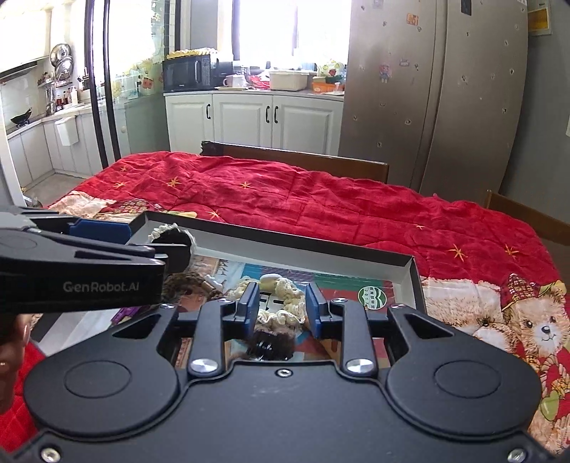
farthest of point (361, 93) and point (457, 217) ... point (361, 93)
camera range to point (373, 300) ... 243 mm
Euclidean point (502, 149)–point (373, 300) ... 1306 mm
